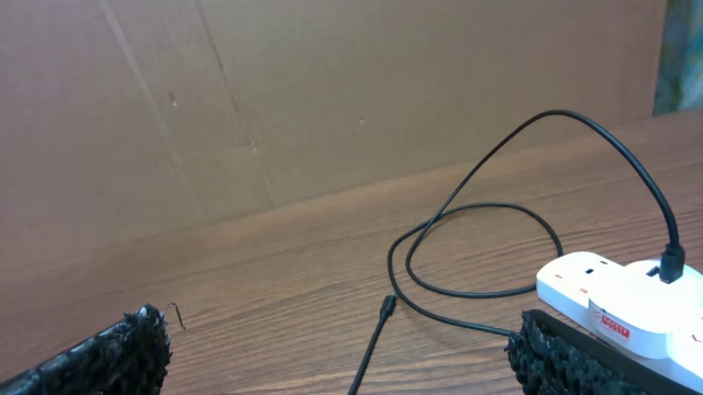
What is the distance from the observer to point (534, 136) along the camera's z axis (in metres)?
0.603

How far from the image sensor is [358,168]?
63.5 centimetres

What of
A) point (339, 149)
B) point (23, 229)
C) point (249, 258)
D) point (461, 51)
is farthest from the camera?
point (23, 229)

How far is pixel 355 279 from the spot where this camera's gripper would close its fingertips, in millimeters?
323

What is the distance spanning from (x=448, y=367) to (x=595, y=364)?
9.44 inches

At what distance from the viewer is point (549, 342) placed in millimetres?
82

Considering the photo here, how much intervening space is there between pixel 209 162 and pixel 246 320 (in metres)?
0.336

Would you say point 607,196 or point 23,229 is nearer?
point 607,196

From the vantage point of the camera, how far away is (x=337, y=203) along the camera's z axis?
60.7 centimetres

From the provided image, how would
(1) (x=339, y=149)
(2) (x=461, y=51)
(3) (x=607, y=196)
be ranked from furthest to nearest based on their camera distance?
(1) (x=339, y=149)
(2) (x=461, y=51)
(3) (x=607, y=196)

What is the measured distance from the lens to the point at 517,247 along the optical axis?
1.275 feet

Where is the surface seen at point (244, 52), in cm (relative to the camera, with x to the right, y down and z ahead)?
(-16.4, -22.7, 55.9)

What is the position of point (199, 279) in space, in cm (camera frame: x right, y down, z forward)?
(-21.2, 11.9, 50.4)

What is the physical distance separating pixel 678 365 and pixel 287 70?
0.555 meters

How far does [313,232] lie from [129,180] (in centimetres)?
37.1

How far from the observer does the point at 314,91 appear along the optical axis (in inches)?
22.96

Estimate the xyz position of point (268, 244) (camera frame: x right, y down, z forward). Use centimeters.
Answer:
(-12.2, 7.4, 54.5)

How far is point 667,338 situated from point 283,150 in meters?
0.536

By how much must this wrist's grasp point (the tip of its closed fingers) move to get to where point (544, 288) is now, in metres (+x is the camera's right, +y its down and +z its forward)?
(0.168, 0.044, 0.209)

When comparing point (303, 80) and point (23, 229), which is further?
point (23, 229)

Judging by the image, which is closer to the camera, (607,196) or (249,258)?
(607,196)

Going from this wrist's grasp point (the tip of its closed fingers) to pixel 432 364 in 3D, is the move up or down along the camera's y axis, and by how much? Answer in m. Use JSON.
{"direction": "down", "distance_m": 0.102}

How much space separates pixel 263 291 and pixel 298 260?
0.065 m

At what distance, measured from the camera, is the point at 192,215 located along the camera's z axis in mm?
672

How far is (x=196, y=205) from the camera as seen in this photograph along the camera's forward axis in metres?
0.664

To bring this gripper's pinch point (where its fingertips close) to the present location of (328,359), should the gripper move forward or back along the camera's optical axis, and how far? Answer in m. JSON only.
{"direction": "forward", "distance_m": 0.225}

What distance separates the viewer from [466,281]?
36.2 centimetres
